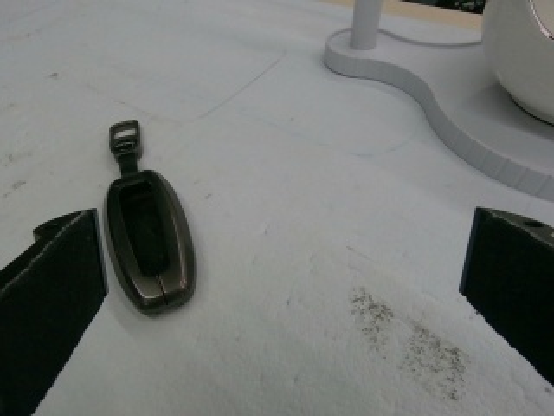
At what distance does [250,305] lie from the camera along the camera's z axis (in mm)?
171

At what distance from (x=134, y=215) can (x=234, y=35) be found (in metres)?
0.240

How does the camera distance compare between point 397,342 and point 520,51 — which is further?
point 520,51

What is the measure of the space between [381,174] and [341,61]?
118 millimetres

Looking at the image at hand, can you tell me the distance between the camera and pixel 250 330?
0.163 meters

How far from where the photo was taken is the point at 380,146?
0.803 feet

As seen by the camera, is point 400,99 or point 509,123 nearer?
point 509,123

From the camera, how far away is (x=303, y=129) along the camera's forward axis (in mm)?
259

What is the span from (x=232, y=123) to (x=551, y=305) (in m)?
0.220

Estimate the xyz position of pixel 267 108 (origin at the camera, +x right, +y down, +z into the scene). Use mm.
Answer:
(-8, -73, 276)

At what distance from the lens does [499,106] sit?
247mm

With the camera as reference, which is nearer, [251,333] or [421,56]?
[251,333]

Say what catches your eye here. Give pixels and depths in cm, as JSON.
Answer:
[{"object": "key fob", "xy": [148, 241], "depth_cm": 18.1}, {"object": "bowl", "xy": [551, 59], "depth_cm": 19.4}]

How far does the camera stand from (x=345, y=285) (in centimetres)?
17.8

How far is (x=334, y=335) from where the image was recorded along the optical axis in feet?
0.531

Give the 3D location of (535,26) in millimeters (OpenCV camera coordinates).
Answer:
(123, -86, 191)

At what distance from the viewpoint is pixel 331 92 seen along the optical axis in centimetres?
28.8

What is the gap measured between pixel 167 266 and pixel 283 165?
98 millimetres
